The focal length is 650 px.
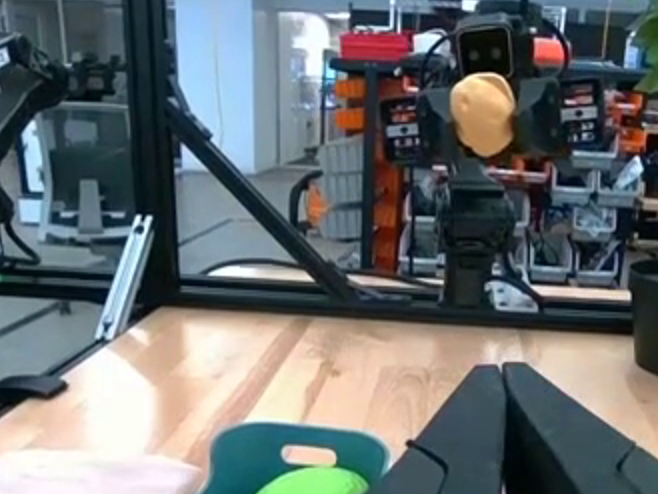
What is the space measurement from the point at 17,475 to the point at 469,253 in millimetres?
475

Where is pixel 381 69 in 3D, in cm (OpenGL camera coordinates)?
(19.7, 64.8, -240.4)

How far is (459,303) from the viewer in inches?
28.61

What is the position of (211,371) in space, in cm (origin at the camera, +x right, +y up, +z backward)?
(-10.4, -11.3, -60.8)

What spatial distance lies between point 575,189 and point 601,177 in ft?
0.371

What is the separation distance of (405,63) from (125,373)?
1.896 m

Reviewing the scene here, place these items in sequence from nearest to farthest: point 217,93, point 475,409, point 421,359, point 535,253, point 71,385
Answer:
point 475,409 < point 71,385 < point 421,359 < point 535,253 < point 217,93

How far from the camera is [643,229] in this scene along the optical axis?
8.064 feet

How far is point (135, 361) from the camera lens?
24.82 inches

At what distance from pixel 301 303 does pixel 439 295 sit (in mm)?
162

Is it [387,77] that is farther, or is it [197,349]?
[387,77]

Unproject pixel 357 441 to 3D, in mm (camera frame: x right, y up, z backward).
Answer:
(17, -113, -376)

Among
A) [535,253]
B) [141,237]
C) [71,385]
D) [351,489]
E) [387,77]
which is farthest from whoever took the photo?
[387,77]

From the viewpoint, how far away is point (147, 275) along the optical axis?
0.765 m

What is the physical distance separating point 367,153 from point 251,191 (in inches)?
71.13

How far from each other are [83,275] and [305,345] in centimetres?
31.7

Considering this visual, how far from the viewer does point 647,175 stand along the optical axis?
2114mm

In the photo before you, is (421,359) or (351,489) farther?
(421,359)

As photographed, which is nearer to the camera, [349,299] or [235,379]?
[235,379]

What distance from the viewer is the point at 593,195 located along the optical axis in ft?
6.614

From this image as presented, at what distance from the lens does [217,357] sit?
0.639 m

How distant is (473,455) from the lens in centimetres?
6.9

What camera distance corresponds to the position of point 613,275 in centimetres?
215.2
